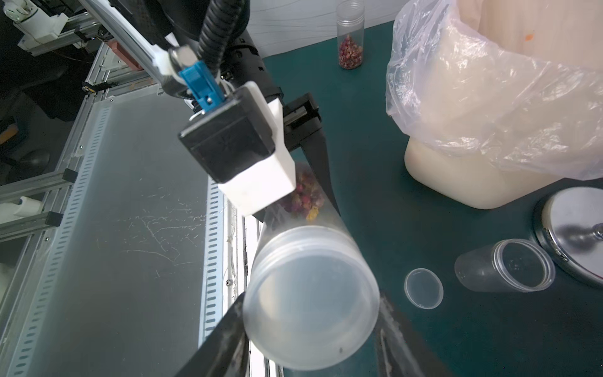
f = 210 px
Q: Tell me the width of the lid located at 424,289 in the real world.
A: 5.8 cm.
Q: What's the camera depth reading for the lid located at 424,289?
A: 34.0 cm.
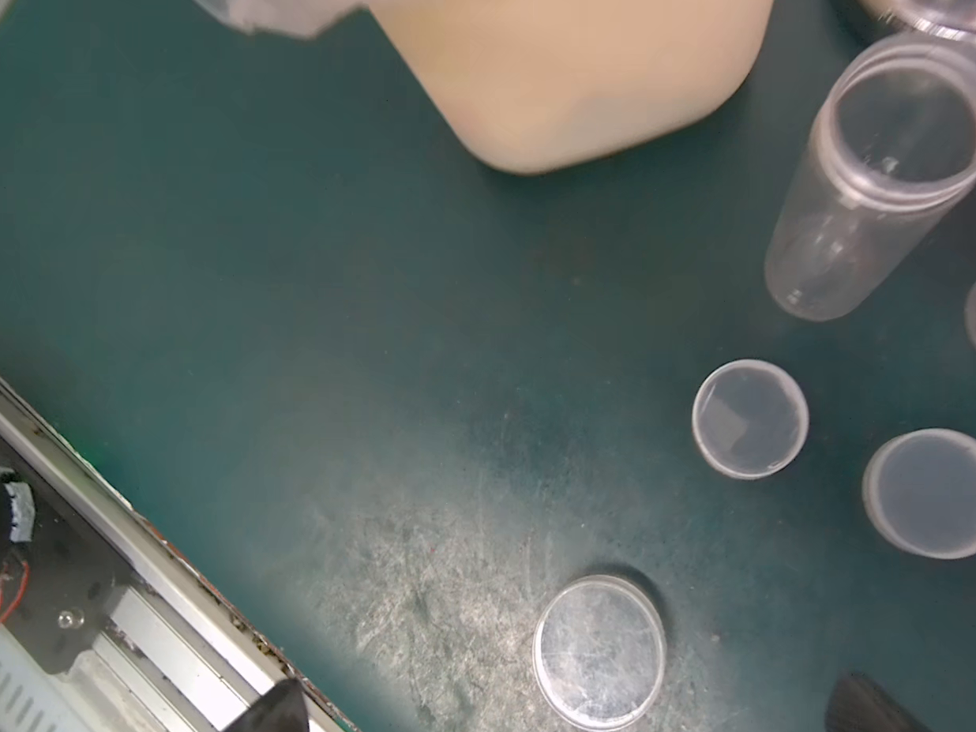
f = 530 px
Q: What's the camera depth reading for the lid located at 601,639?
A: 27.0 cm.
